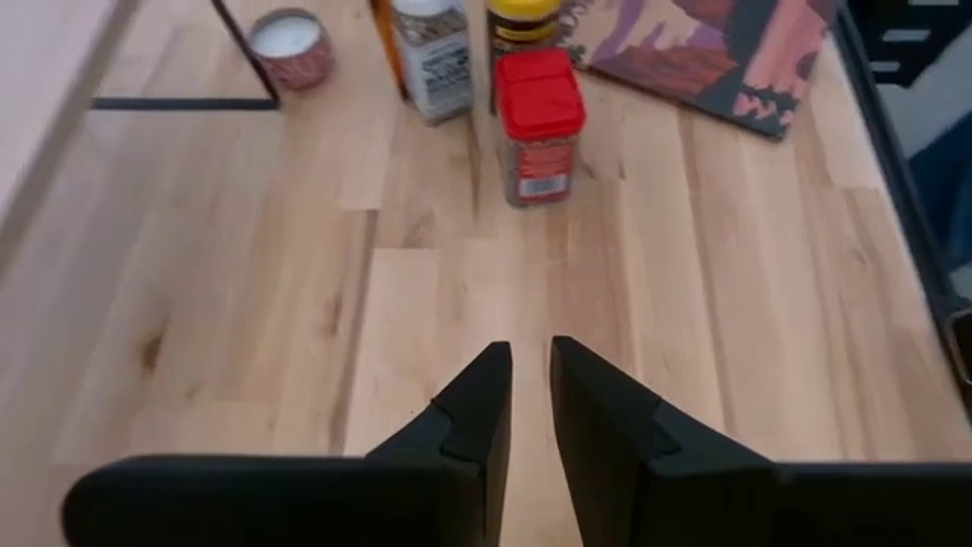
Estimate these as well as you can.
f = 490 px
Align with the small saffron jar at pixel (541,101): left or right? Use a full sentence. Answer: To bring the tool in line with the small saffron jar at pixel (541,101), nudge it right.
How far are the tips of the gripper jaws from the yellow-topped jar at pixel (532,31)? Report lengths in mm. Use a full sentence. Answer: From the fingertips, the distance to the yellow-topped jar at pixel (532,31) comes to 262 millimetres.
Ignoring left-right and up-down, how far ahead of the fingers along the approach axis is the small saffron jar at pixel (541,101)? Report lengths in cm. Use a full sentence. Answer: In the gripper's forward direction, the gap from the tips to the small saffron jar at pixel (541,101) measures 20.8 centimetres.
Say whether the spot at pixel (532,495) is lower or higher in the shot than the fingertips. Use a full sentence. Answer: The spot at pixel (532,495) is lower in the shot.
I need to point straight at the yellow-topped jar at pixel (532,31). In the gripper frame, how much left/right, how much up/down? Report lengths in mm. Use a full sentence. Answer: The sideways and vertical offset from the gripper's axis to the yellow-topped jar at pixel (532,31) is 15 millimetres right and 96 millimetres up.
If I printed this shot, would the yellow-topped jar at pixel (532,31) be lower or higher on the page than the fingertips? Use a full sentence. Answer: In the shot, the yellow-topped jar at pixel (532,31) appears higher than the fingertips.
